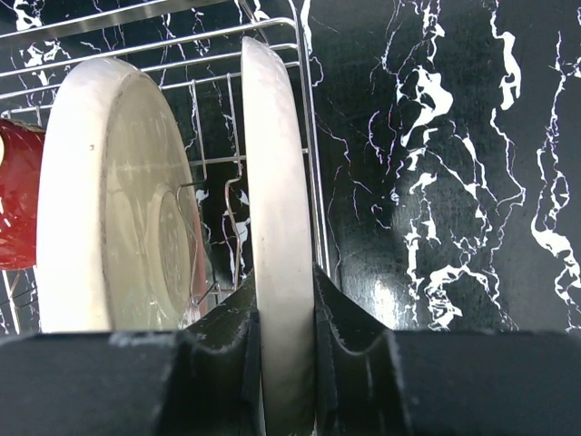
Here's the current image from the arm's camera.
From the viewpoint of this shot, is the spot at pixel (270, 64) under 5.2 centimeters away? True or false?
false
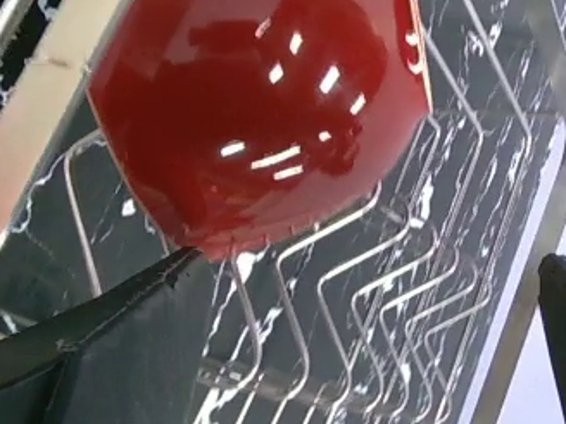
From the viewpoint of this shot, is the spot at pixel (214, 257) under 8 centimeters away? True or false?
false
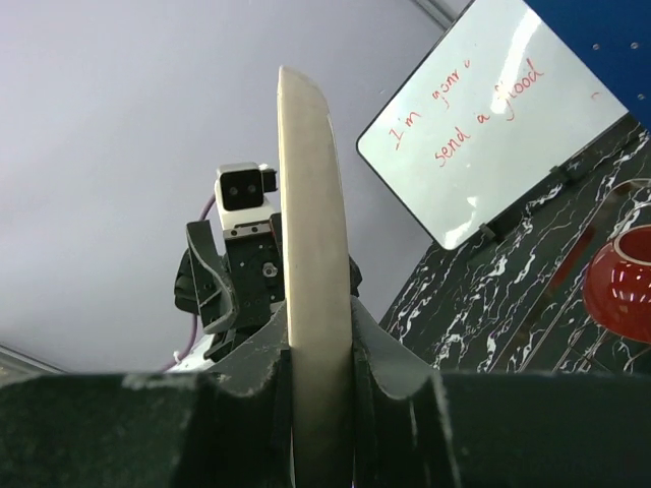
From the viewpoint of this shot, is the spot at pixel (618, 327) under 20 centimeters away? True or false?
false
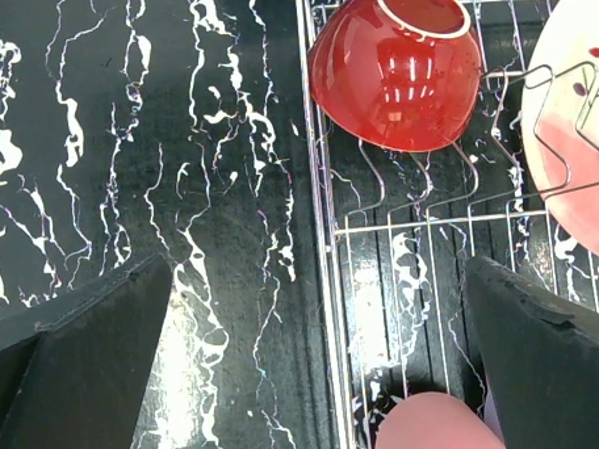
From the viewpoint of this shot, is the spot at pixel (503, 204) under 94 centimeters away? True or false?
true
